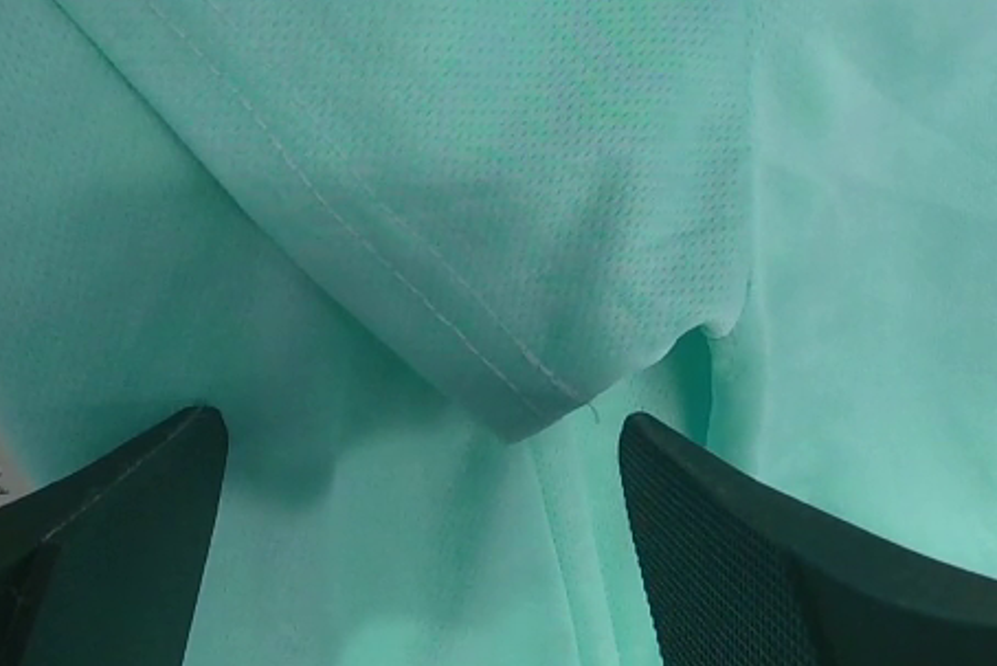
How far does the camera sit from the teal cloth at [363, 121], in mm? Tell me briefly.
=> Maybe 133 mm.
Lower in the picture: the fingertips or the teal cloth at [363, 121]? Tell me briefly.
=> In the picture, the fingertips appear lower than the teal cloth at [363, 121].
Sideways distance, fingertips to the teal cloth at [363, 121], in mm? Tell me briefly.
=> Roughly 8 mm left.
